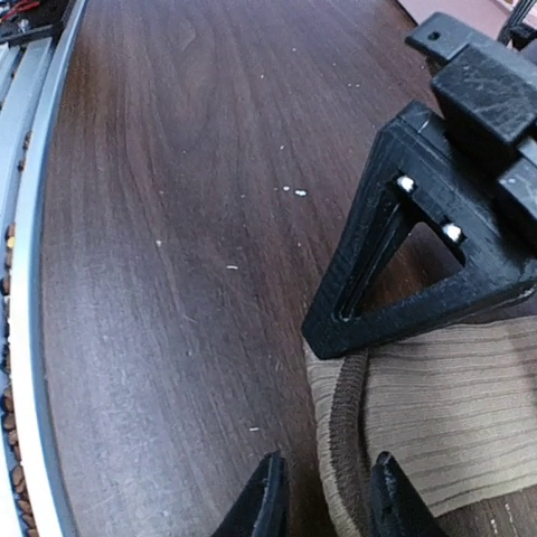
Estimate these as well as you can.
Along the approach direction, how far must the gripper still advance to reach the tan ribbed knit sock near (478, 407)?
About 44 millimeters.
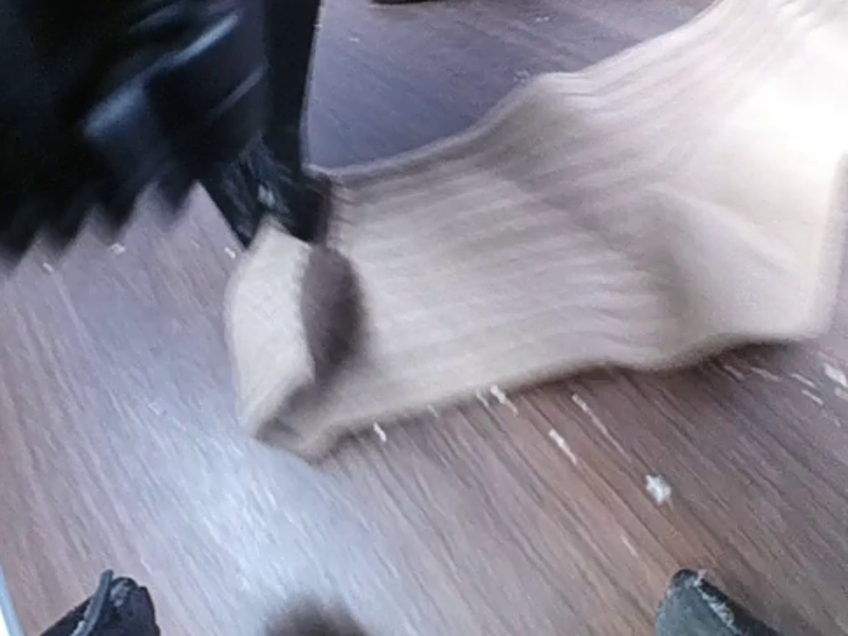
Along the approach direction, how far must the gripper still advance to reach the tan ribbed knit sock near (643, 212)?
About 67 millimeters.
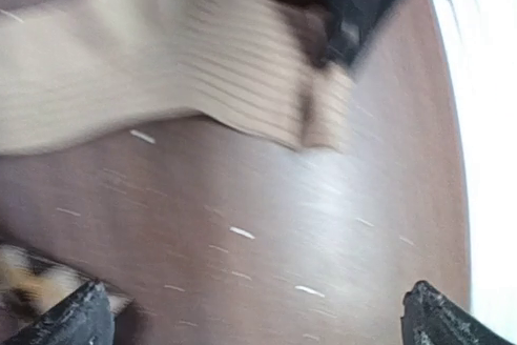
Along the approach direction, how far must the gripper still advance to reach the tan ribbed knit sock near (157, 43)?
About 121 millimeters.
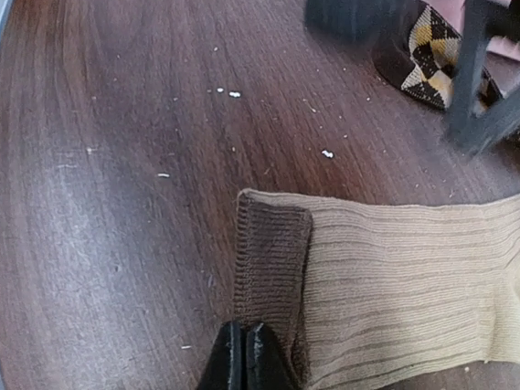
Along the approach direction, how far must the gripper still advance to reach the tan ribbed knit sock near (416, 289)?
About 20 millimeters.
